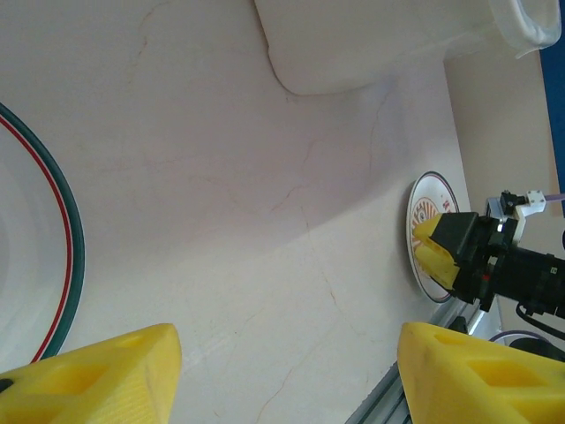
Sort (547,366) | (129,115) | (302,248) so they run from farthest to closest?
(302,248)
(129,115)
(547,366)

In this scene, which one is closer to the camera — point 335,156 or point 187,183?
point 187,183

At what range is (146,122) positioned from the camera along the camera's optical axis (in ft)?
0.714

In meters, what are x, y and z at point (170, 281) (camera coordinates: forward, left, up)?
(0.219, 0.071, -0.044)

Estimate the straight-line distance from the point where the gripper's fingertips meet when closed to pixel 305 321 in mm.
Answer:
218

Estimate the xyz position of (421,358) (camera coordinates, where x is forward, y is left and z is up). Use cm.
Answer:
(7.9, -3.2, -3.4)

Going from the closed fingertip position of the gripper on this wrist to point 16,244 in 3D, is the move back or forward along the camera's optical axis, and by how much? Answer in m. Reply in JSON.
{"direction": "forward", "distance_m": 0.066}

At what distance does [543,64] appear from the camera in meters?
0.561

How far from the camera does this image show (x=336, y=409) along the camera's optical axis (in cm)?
32.0

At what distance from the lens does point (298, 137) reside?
31.8cm

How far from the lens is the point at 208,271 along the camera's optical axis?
23.9 centimetres

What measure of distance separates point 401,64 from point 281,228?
0.160m

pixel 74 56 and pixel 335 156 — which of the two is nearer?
pixel 74 56

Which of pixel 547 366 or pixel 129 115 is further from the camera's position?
pixel 129 115

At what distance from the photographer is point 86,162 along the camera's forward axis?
0.191 m

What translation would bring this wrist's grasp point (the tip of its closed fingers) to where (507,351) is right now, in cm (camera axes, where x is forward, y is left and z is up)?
(-2.1, -4.5, 0.6)

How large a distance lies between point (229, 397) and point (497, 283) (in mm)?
288

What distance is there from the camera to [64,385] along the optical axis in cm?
7.0

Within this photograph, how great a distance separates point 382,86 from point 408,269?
23.6 centimetres

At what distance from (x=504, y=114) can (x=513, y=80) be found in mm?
56

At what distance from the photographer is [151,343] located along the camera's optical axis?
79 mm

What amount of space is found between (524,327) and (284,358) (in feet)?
2.065

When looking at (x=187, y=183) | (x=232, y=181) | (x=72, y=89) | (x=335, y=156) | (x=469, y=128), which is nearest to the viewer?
(x=72, y=89)

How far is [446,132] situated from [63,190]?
57.2 centimetres

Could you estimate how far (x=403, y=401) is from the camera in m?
0.391

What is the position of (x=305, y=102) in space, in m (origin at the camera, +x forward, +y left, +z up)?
(0.329, -0.022, 0.103)

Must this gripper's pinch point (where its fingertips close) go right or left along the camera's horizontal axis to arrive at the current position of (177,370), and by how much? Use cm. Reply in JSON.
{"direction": "left", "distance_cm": 3.0}
